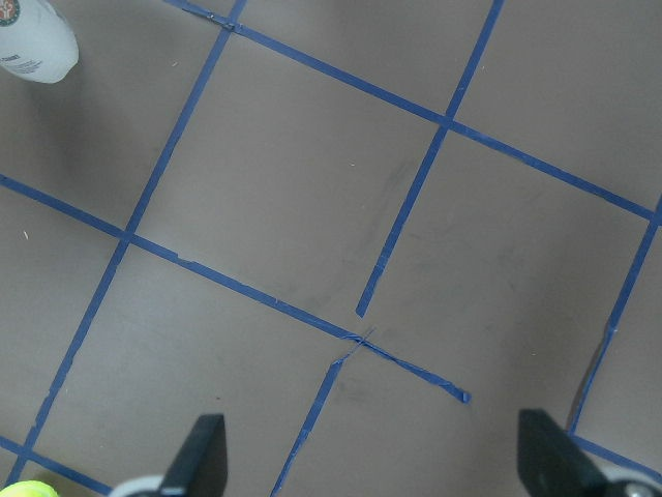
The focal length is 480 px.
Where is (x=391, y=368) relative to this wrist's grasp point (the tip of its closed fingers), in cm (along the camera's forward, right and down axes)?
(32.3, 4.7, 6.1)

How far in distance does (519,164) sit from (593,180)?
7.8cm

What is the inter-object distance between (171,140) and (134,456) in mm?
318

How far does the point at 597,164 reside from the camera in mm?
493

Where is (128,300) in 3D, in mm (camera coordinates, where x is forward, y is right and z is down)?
(482, -204, 51)

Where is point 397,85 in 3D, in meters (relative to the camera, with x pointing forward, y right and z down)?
(0.493, 0.067, -0.169)

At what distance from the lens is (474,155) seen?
1.614 feet

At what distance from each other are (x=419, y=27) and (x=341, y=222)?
0.217 metres

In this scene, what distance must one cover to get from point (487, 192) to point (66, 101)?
0.440 meters

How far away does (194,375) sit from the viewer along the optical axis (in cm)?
48.0

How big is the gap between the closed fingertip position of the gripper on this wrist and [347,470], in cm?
35.7

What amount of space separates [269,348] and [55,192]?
10.55 inches

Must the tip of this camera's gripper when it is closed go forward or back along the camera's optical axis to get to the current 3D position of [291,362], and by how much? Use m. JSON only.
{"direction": "forward", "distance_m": 0.322}

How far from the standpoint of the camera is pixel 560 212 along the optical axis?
1.611 feet

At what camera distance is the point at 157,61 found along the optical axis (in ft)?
1.612

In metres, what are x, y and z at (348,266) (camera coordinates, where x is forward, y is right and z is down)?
(0.486, 0.016, 0.016)

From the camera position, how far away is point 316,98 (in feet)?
1.613

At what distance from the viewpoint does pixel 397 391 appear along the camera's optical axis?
48.3 centimetres

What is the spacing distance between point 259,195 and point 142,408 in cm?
24.3

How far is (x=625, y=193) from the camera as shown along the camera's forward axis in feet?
1.615

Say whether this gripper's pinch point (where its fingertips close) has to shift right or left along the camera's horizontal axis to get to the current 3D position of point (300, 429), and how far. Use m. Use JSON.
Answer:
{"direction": "left", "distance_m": 0.044}

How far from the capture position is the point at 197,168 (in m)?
0.487
